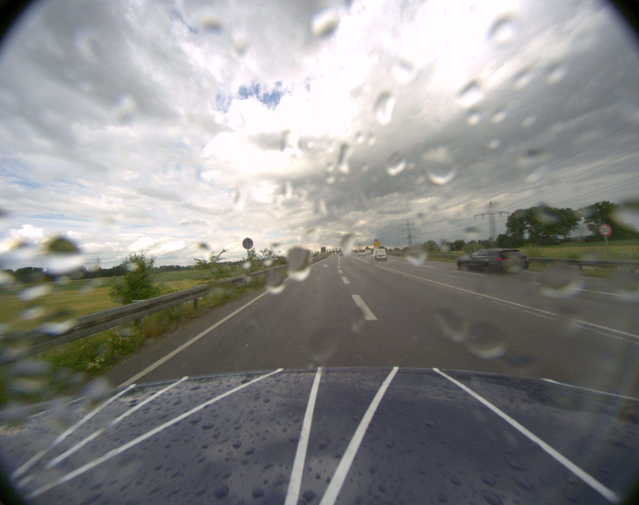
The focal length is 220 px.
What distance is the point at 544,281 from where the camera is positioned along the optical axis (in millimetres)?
10161

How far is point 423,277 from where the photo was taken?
43.4 ft

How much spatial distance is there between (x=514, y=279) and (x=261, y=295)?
1201 cm

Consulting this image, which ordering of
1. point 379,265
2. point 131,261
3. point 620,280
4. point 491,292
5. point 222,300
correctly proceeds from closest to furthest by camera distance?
point 222,300 → point 491,292 → point 620,280 → point 131,261 → point 379,265

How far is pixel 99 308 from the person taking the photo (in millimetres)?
25831

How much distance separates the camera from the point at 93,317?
73.8 feet

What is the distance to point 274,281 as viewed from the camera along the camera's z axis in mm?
14047

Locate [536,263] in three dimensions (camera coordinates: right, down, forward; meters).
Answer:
(10.23, 0.39, 10.64)

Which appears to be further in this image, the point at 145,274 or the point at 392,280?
the point at 145,274

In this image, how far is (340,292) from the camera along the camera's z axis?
9448 mm

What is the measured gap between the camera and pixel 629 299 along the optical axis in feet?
21.6

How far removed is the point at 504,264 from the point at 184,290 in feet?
145

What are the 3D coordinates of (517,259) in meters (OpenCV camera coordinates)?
(9.95, 0.23, 11.37)

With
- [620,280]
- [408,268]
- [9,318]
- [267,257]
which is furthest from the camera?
[267,257]

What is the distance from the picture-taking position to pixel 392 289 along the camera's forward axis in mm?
9579

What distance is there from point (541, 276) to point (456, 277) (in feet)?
11.1

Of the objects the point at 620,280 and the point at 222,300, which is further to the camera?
the point at 620,280

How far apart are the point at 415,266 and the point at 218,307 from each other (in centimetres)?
1802

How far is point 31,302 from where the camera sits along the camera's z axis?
40.1 meters

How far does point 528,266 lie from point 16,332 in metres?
35.4

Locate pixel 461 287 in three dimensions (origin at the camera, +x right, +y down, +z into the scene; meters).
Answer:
(5.94, 1.36, 9.47)

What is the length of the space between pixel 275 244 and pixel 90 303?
27.7m

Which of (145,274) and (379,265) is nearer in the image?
(145,274)
